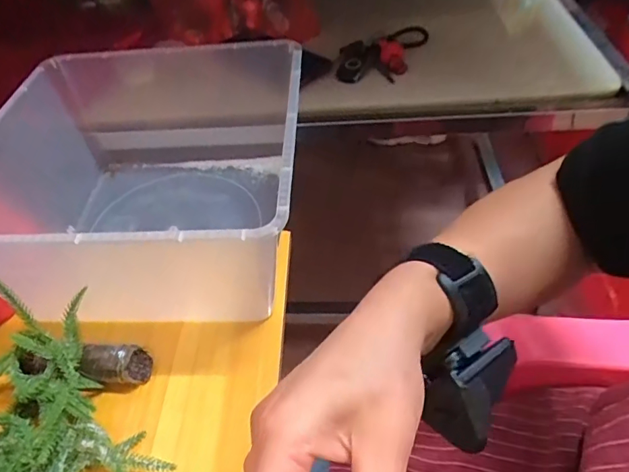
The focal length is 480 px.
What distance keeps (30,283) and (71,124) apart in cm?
21.8

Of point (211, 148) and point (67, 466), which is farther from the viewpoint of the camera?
point (211, 148)

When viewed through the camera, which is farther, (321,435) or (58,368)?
(58,368)

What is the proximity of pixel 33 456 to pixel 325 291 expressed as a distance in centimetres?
118.9

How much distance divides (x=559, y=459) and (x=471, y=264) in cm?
22.3

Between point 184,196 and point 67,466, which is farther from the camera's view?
point 184,196

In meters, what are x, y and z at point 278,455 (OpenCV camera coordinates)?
(-0.014, 0.084, 0.186)

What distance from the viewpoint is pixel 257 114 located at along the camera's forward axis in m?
0.61

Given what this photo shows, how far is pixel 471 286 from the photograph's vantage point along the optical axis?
0.853 ft

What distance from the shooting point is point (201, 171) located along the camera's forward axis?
605 millimetres

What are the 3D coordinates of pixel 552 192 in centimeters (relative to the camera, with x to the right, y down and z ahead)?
(14.9, -2.7, 31.7)

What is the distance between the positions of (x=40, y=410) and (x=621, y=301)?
0.50 meters

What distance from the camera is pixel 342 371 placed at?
20.3 cm

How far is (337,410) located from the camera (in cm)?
19.6

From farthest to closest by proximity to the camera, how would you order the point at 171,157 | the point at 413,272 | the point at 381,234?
the point at 381,234
the point at 171,157
the point at 413,272

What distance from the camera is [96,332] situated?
0.44m

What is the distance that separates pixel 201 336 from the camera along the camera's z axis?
43.6 centimetres

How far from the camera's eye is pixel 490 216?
30.9 cm

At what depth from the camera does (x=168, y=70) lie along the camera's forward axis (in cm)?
58.3

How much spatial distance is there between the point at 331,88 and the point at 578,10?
566mm

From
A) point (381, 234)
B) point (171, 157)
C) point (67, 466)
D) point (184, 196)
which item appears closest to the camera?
point (67, 466)

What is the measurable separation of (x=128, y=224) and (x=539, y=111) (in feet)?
1.66

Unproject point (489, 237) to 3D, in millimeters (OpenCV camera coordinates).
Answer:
(106, 1, 302)
